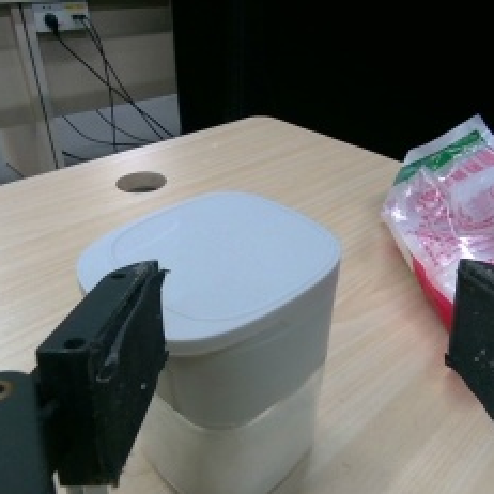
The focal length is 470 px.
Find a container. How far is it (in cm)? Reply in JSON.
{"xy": [219, 321], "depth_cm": 13.7}
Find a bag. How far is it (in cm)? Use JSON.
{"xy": [488, 219], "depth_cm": 34.0}
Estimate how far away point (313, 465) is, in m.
0.222
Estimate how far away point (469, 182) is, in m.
0.365
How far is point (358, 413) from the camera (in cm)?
24.8
